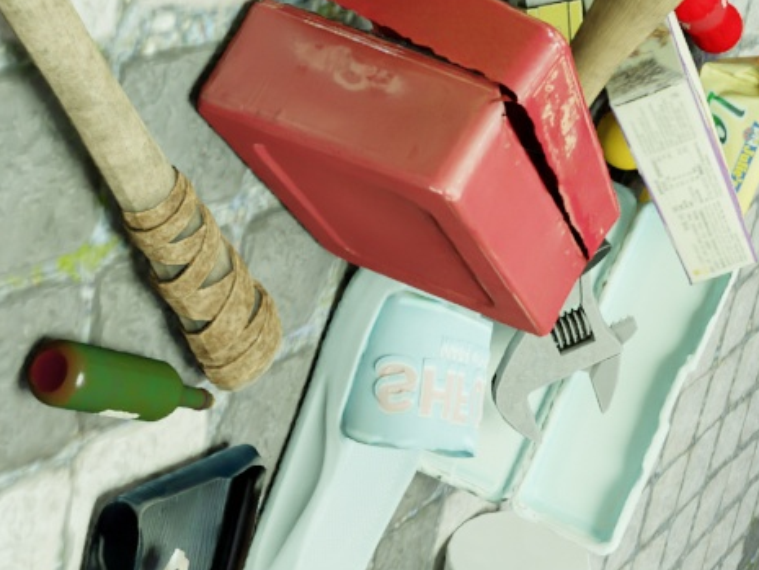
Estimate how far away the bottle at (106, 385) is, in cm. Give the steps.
Opposite edges: (24, 364), (212, 405)
True span ≈ 7.4 cm
Span in the image = √((212 − 24)² + (405 − 364)²) = 192 px
Focal length ≈ 1500 px
Distance = focal length × true span ÷ span in the image = 1500 × 7.4 ÷ 192 = 57.8 cm
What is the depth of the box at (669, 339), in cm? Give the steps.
Opposite edges: (648, 202), (423, 473)
True span ≈ 20.0 cm
Span in the image = √((648 − 423)² + (473 − 202)²) = 352 px
Distance = focal length × true span ÷ span in the image = 1500 × 20.0 ÷ 352 = 85.2 cm
